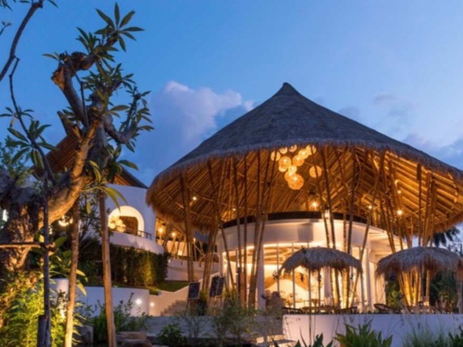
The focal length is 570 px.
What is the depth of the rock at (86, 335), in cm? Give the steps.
Edges: (85, 324), (85, 343)
Actual size: about 31.0 cm
Apparent size = 343 - 324 = 19 px
Distance from the camera = focal length * actual size / apparent size = 570 * 31.0 / 19 = 930.0 cm
